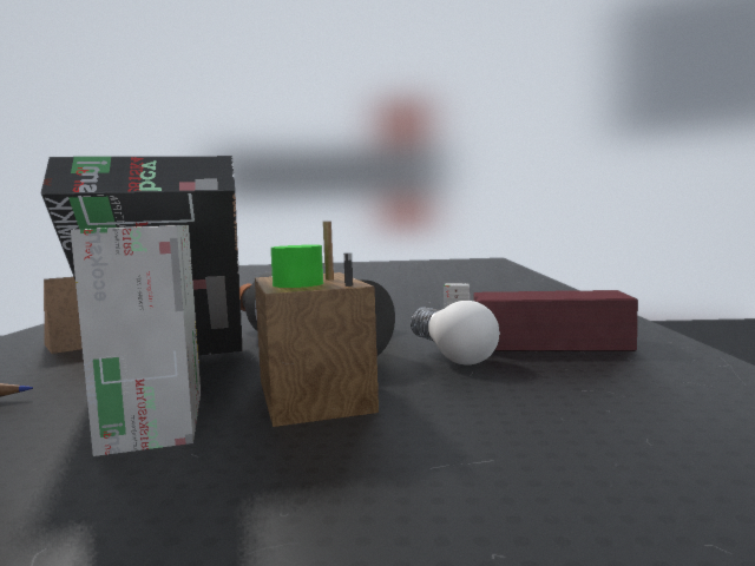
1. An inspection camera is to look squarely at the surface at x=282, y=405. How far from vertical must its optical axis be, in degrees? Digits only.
90
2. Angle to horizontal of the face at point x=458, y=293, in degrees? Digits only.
90
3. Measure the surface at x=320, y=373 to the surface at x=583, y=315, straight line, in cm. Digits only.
23.7
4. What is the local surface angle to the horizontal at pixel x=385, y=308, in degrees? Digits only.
90
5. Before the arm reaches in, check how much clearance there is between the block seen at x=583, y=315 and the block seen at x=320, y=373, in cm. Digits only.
11.6
